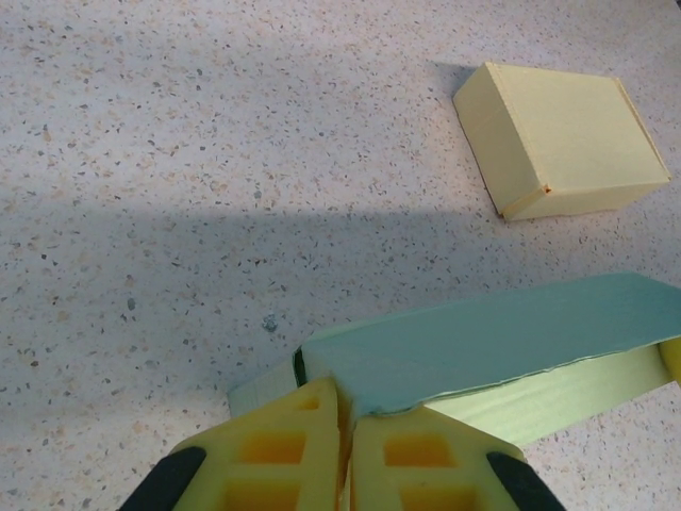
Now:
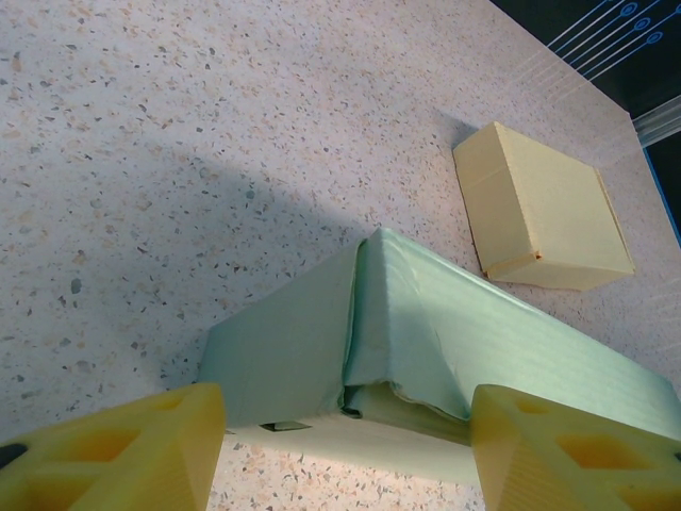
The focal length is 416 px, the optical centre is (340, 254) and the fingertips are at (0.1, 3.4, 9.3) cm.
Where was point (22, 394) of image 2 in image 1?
[111, 392]
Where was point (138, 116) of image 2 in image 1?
[149, 151]
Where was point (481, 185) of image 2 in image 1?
[484, 129]
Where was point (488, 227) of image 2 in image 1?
[497, 169]
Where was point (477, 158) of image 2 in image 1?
[475, 102]
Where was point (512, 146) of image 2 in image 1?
[508, 82]
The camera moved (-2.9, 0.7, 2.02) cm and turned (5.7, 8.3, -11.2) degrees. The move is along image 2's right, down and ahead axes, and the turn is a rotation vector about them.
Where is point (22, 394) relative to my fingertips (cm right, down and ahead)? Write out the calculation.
Same point in image 1: (111, 392)
Lens distortion: small
With the camera's turn undone = (111, 392) rotated by (-5.7, -8.3, 11.2) degrees = (-17, 396)
Parallax in x = -17 − 22 = -39 px
Pixels from centre = -17 − 340 = -357 px
Depth = (focal length × move right − pixels from centre × move ahead) ÷ parallax = (416 × (-2.9) − (-357) × 2.02) ÷ (-39) = (-1206.4 − (-721.14)) ÷ (-39) = -485.26 ÷ (-39) = 12.4 cm
Right of the camera ≈ -9.6 cm
Down from the camera ≈ 4.3 cm
From the fingertips = (right, down, depth) − fingertips = (-9.6, 4.3, 12.4) − (0.1, 3.4, 9.3) = (-9.7, 0.9, 3.1) cm
If I closed now, would that point be between the fingertips? no
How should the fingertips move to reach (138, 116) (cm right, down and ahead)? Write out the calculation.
Same point in image 1: (149, 151)
Lens distortion: small
With the camera's turn undone = (149, 151) rotated by (-5.7, -8.3, 11.2) degrees = (98, 145)
Parallax in x = 98 − 138 = -40 px
Pixels from centre = 98 − 340 = -242 px
Depth = (focal length × move right − pixels from centre × move ahead) ÷ parallax = (416 × (-2.9) − (-242) × 2.02) ÷ (-40) = (-1206.4 − (-488.84)) ÷ (-40) = -717.56 ÷ (-40) = 17.9 cm
Right of the camera = (x − centre x) × depth ÷ focal length = (138 − 340) × 17.9 ÷ 416 = -8.7 cm
Down from the camera = (y − centre y) × depth ÷ focal length = (116 − 254) × 17.9 ÷ 416 = -5.9 cm
From the fingertips = (right, down, depth) − fingertips = (-8.7, -5.9, 17.9) − (0.1, 3.4, 9.3) = (-8.8, -9.3, 8.6) cm
If I closed now, would that point be between the fingertips? no
